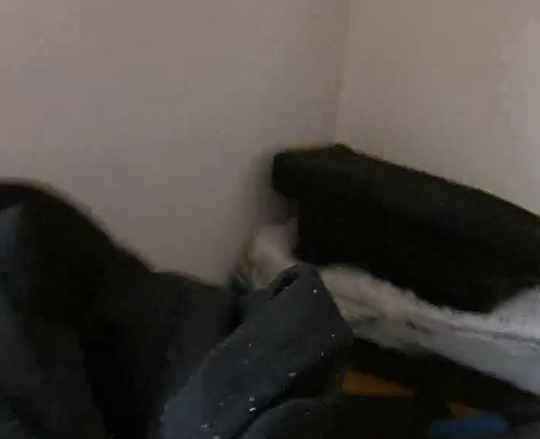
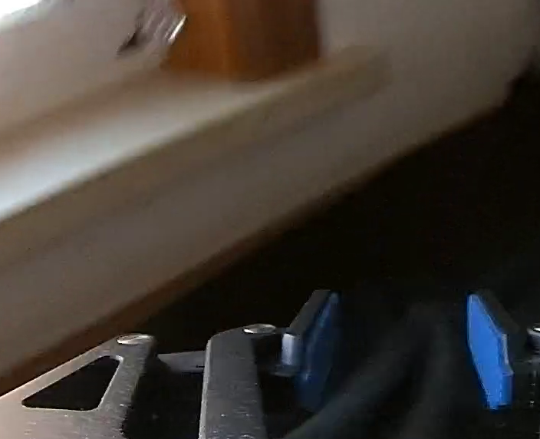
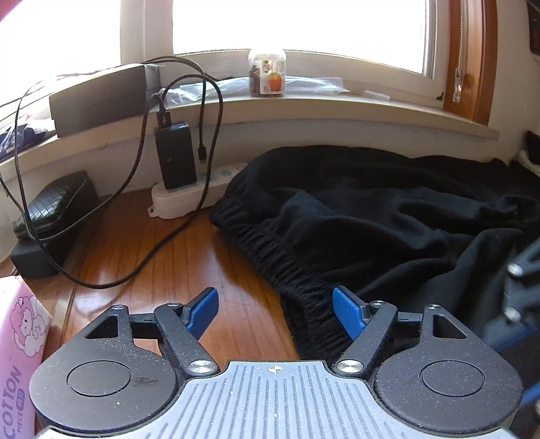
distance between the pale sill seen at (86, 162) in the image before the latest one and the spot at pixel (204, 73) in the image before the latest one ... 12.1 cm
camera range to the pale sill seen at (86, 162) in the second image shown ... 32.2 cm
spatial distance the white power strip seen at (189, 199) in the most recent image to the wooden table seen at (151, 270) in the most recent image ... 9.5 cm
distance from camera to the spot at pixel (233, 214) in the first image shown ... 55.8 cm
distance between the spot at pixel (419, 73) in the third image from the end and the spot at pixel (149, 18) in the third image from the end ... 41.1 cm
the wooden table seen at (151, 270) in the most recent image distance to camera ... 20.8 cm
